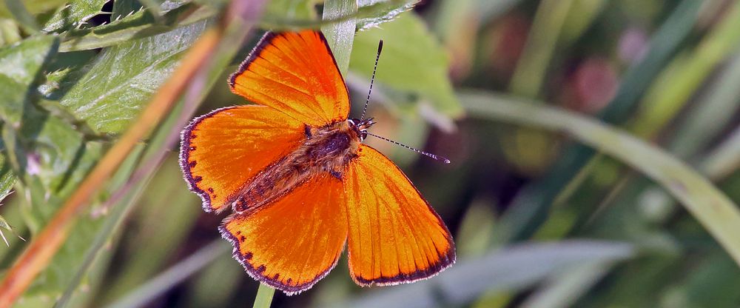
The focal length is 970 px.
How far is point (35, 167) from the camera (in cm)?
7.3
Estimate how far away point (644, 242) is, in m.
0.15
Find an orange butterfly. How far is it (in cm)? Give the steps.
Pixel: (308, 177)
Edges: (229, 79), (402, 281)
Size in pixels = sqrt((402 - 229)^2 + (281 - 79)^2) = 266 px
True size ≈ 2.9 cm
Depth = focal length * true size / size in pixels = 970 * 2.9 / 266 = 10.6 cm
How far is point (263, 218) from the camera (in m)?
0.10
